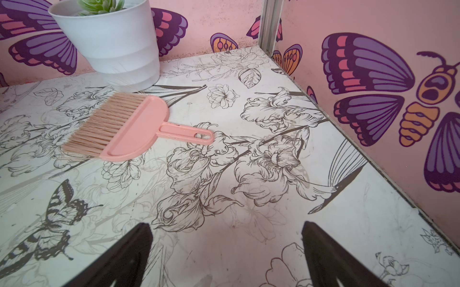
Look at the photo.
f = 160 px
how far up or down should you move the gripper, in its own frame, to line up on the white pot located at (x=114, y=38)? Give it in meters. Roughly is fine. Tell me briefly.
0.11 metres up in the tool frame.

lateral delta fingertips to the pink brush located at (x=122, y=129)
Give it in meters. Roughly is fine. Answer in a sentence.
It's 0.15 metres left.

Does the TCP fall short of the pink brush located at (x=122, y=129) after 0.083 metres along its heading?
Yep.

